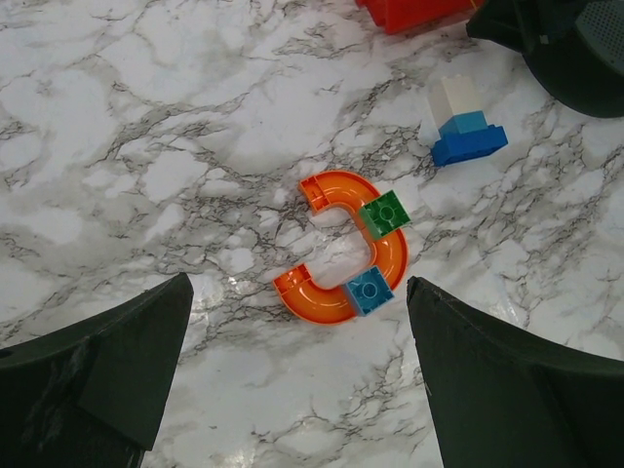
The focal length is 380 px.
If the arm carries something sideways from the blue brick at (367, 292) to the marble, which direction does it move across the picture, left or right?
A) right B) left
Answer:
B) left
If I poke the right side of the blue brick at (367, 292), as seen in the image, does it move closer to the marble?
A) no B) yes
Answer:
B) yes
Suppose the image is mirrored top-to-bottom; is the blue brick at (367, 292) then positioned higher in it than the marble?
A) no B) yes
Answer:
B) yes
